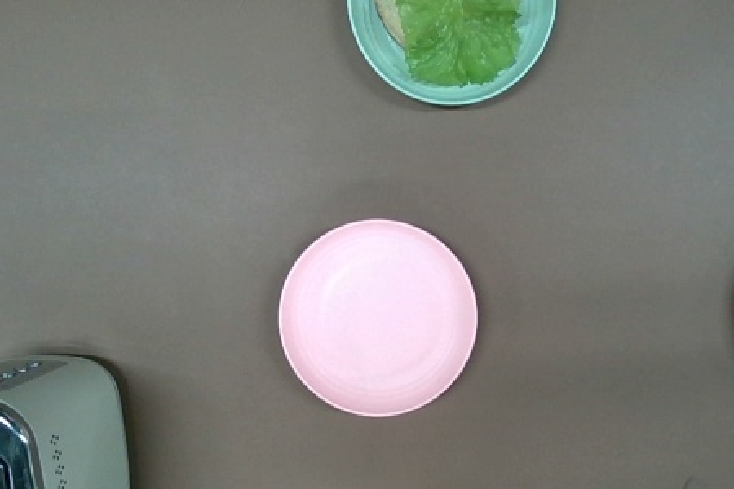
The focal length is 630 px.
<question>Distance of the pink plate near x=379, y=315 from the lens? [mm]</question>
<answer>656 mm.</answer>
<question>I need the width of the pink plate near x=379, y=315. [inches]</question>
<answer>7.9 in.</answer>
